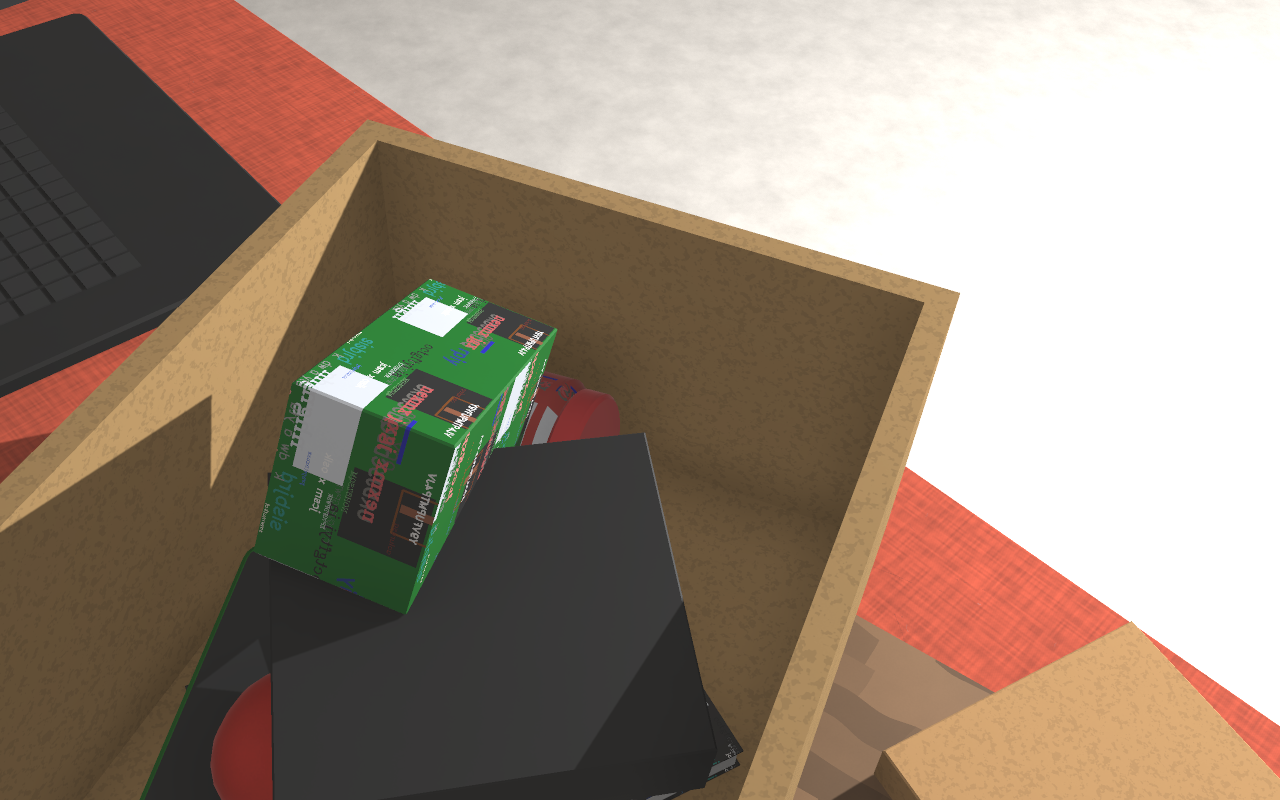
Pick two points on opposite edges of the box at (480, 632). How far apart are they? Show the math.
Actual size ≈ 15.0 cm
Edges: (270, 655), (685, 610)
Size in pixels = √((685 − 270)² + (655 − 610)²) = 417 px
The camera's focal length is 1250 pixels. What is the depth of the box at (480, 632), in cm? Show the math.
Distance = focal length × actual size / size in pixels = 1250 × 15.0 / 417 = 45.0 cm
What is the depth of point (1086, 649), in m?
0.60
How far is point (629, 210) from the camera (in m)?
0.58
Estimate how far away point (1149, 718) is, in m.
0.58
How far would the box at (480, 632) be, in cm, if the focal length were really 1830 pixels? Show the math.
Distance = focal length × actual size / size in pixels = 1830 × 15.0 / 417 = 65.8 cm
